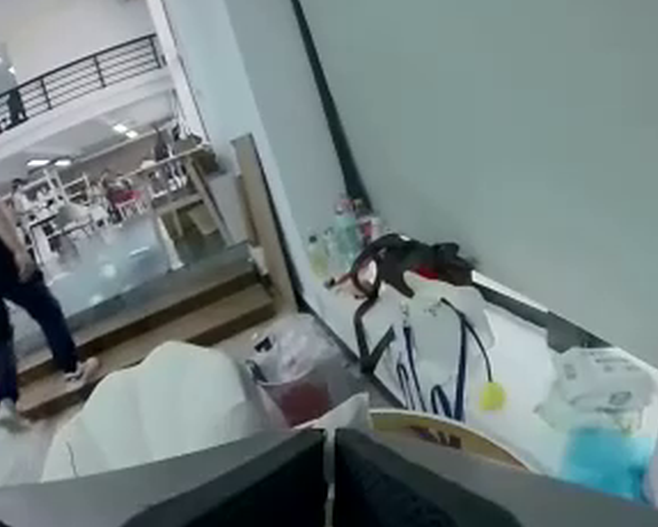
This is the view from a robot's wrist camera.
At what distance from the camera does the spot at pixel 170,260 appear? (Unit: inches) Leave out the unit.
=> 104.7
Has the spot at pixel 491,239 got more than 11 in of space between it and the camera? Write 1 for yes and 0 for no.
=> 1
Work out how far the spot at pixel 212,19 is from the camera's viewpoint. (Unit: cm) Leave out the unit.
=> 122.6
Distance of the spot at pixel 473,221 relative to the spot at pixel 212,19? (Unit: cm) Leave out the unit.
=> 131.0
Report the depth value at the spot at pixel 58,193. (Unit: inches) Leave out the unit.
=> 197.1
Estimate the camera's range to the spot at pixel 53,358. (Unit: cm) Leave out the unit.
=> 188.3
